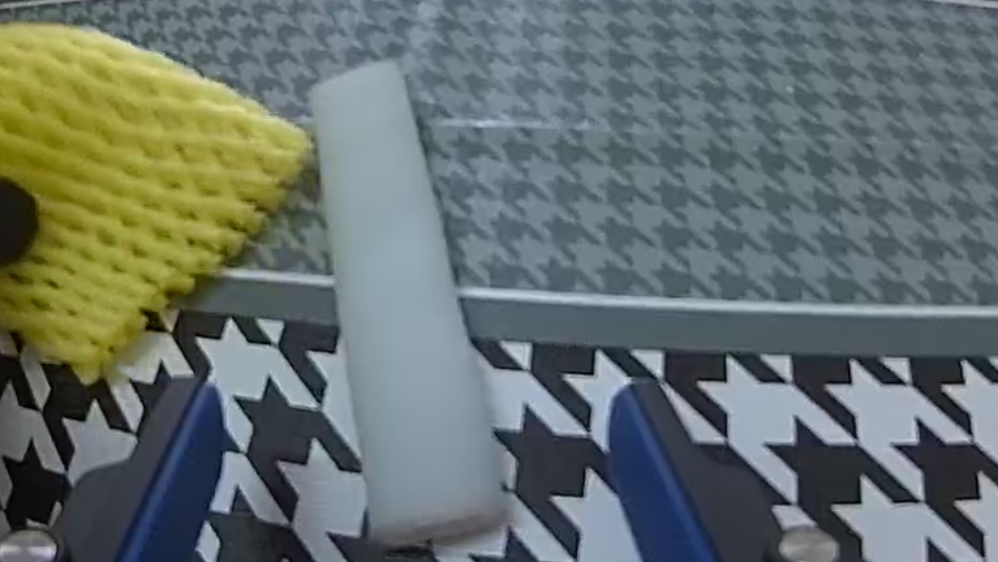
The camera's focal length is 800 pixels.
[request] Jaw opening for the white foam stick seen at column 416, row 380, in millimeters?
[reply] Around 22 millimeters.
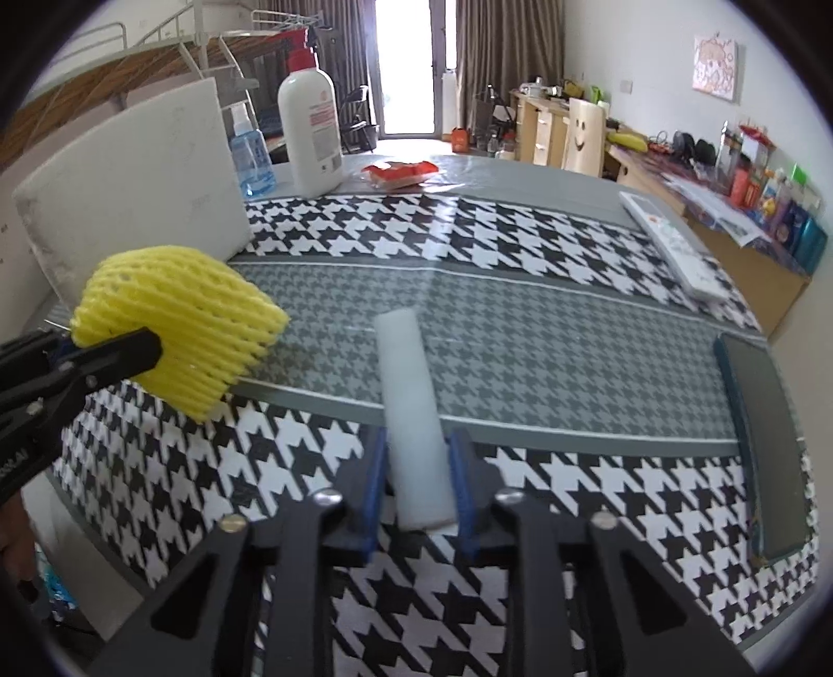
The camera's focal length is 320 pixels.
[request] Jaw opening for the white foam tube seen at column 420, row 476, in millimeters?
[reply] Around 22 millimeters.
